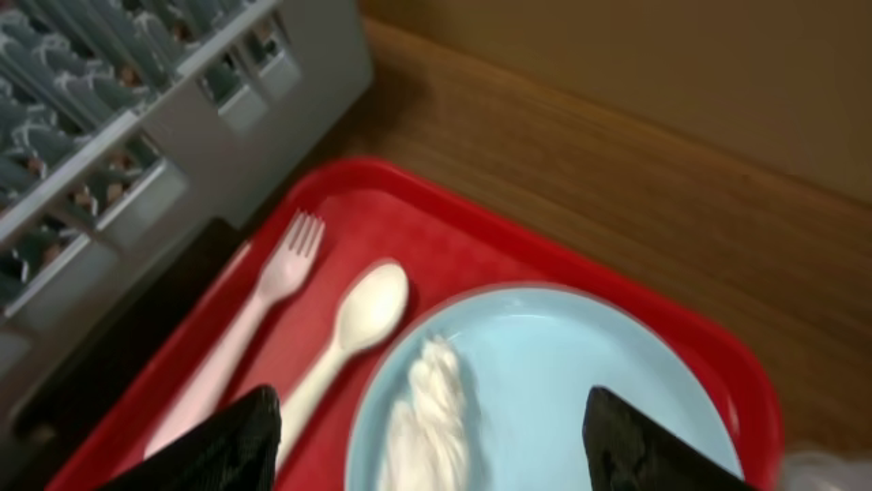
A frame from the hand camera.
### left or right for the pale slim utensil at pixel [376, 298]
left

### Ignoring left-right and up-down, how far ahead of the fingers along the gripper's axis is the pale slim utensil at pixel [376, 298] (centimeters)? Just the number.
14.6

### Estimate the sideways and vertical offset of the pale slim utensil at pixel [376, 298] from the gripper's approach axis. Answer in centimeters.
3.2 left, then 6.2 down

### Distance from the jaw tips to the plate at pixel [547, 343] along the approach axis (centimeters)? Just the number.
12.9

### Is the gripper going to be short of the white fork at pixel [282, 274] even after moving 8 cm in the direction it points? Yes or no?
Yes

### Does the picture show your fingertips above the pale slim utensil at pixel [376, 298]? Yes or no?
No

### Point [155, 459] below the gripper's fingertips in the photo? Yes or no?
Yes

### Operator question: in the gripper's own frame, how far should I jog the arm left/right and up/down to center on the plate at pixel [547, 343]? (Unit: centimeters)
6.3 right, then 8.0 down

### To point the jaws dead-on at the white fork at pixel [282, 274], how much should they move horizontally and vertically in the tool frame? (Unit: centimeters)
9.0 left, then 5.4 down

